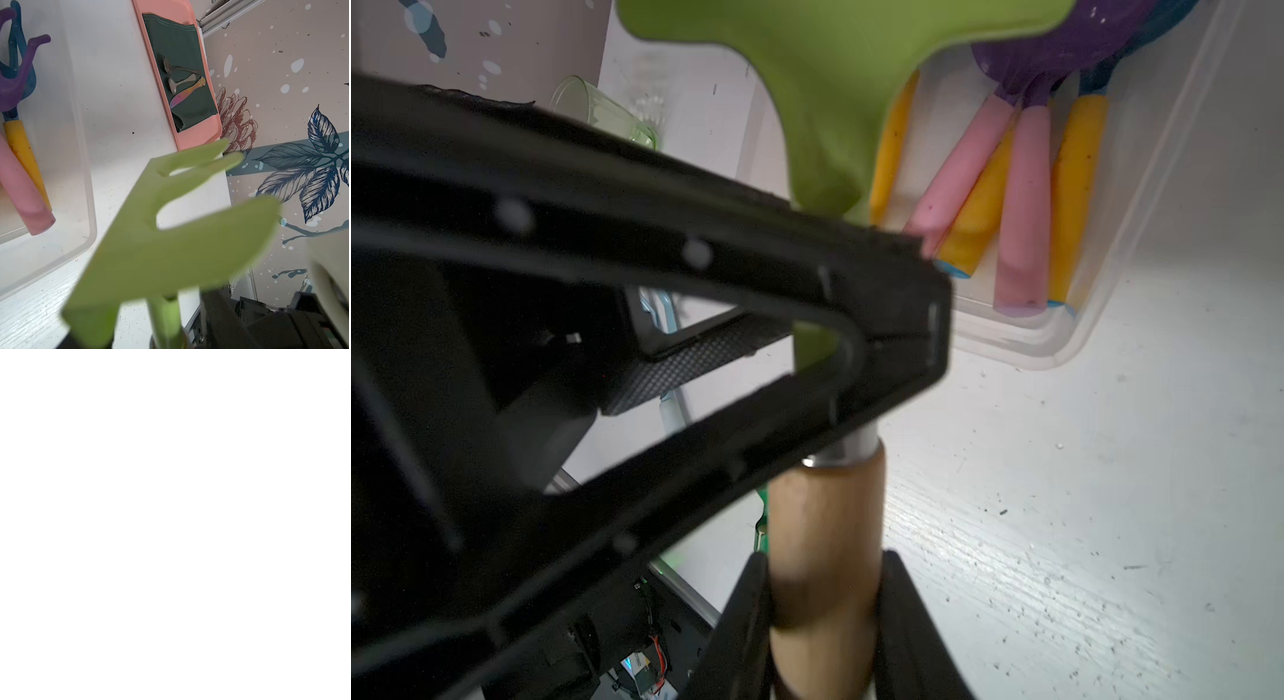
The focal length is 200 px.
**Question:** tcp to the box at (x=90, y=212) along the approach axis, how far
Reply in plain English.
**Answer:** About 169 mm along the axis.

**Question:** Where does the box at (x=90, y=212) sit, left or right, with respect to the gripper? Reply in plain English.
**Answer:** Confirmed: left.

